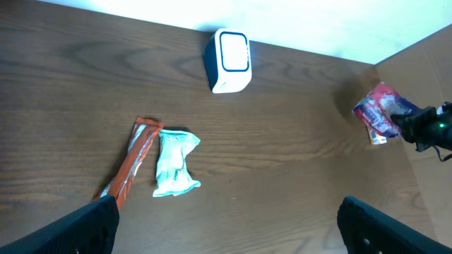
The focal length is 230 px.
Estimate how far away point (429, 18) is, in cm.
69.7
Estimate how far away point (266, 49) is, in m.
0.667
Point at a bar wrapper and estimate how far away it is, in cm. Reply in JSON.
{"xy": [383, 103], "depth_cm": 62.8}
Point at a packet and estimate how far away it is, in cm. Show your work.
Location: (179, 141)
Endpoints: (176, 195), (179, 130)
Apparent span = √((179 − 176)² + (195 − 130)²) = 65 px
Actual span ≈ 11.7 cm
Distance = focal length × actual span ÷ apparent span = 230 × 11.7 ÷ 65 = 41.4 cm
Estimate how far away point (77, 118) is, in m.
0.384
